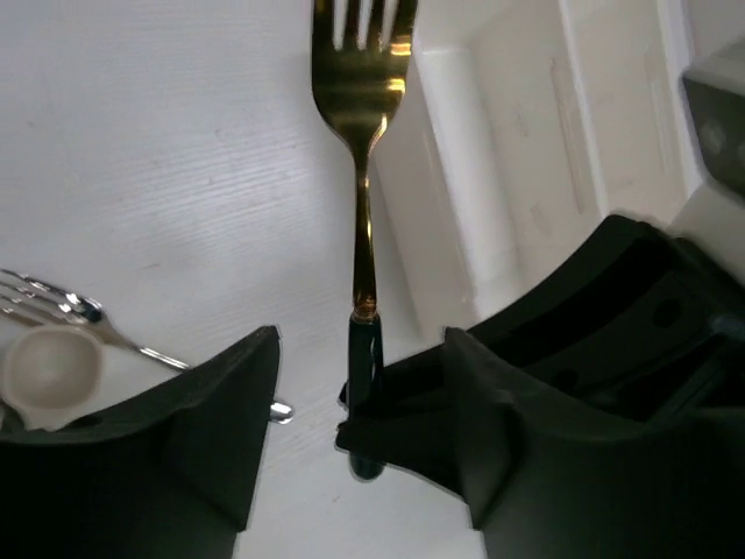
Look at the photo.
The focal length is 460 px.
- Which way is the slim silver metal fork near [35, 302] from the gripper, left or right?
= left
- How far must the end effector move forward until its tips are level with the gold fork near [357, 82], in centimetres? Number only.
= 3.7
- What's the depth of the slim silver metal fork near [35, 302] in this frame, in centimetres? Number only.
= 25.3
